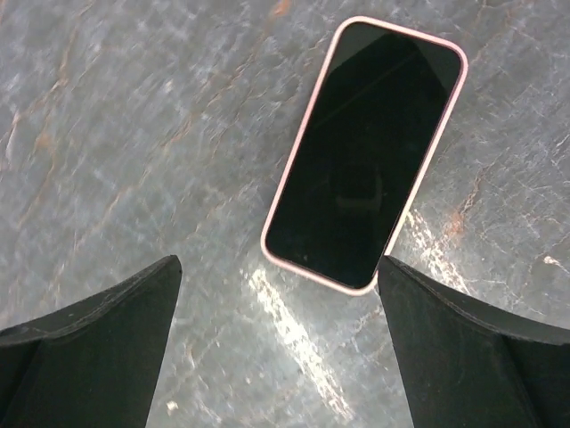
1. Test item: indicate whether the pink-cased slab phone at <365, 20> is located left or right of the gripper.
right
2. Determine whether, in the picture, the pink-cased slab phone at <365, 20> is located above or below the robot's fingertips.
The pink-cased slab phone at <365, 20> appears above the robot's fingertips in the picture.
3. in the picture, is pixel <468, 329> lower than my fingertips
Yes.
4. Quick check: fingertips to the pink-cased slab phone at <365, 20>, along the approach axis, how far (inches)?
5.0 in more.
